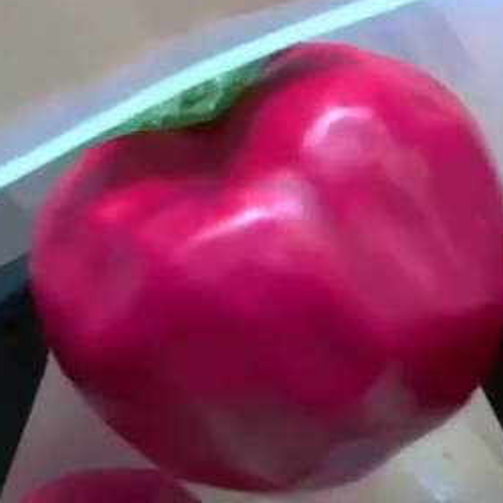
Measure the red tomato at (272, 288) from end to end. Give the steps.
Physical size ≈ 6.8 cm
Edges: (77, 385), (499, 176)
Size in pixels = √((499 - 77)² + (385 - 176)²) = 471 px
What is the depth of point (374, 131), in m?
0.07
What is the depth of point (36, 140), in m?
0.12
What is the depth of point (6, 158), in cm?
11.8
